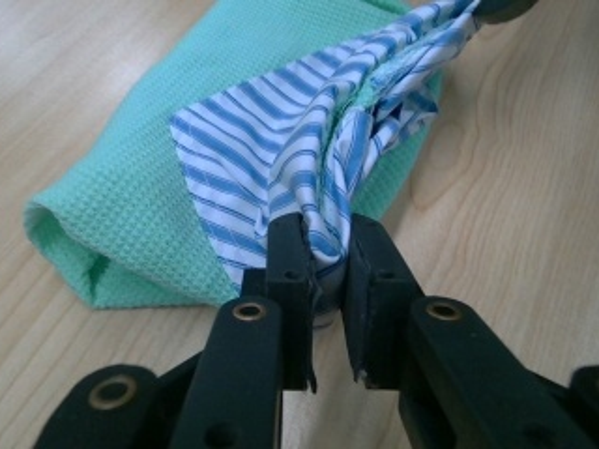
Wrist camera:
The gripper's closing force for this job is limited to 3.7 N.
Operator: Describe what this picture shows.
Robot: The picture shows a black gripper holding a bunched striped cloth, with a textured mint-green cloth lying folded beneath it on a wood-grain table.
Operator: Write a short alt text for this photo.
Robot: Black gripper jaws pinch a blue-and-white striped cloth above a folded green towel on a pale wood-grain surface.
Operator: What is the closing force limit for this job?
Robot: The closing force limit is 3.7 N.
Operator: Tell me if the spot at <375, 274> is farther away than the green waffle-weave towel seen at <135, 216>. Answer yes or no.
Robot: no
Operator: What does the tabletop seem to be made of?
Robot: The tabletop seems to be made of light wood or a wood-look laminate.
